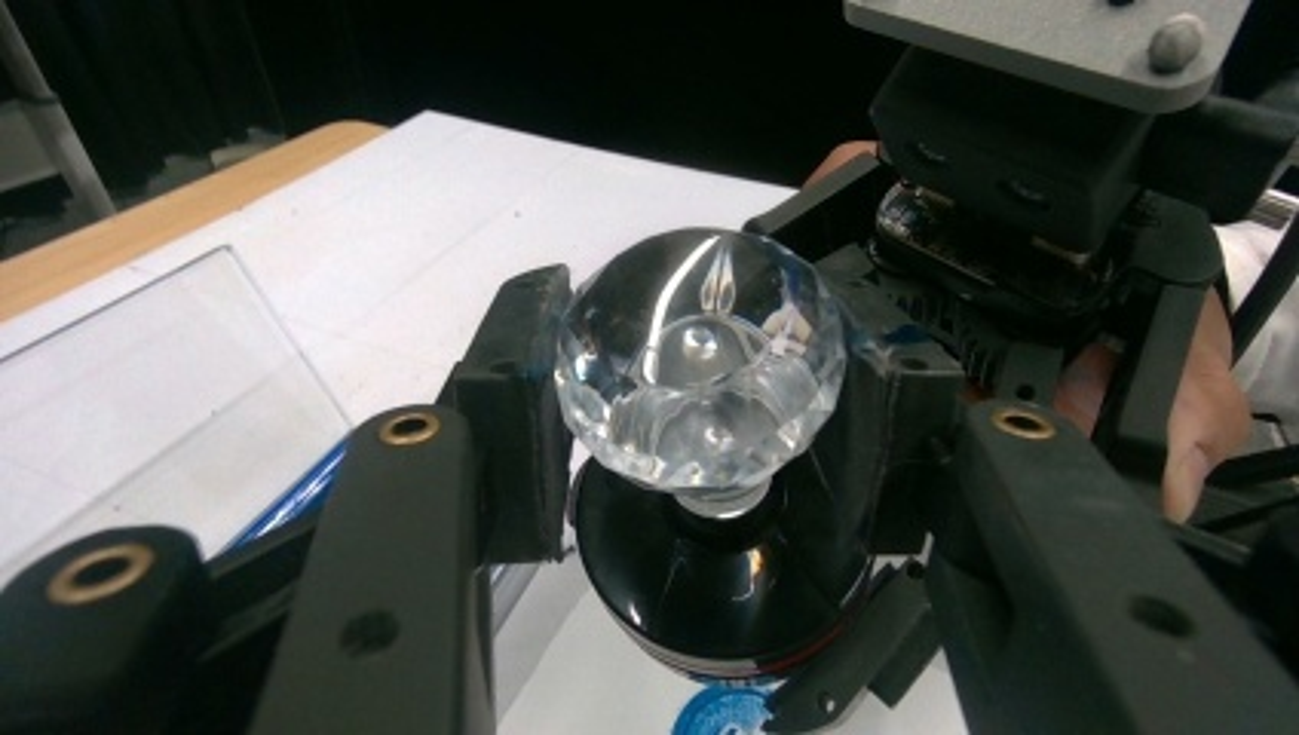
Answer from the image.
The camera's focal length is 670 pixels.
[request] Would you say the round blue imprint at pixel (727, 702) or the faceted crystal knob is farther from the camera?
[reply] round blue imprint
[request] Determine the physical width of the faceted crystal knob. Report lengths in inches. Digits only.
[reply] 1.6
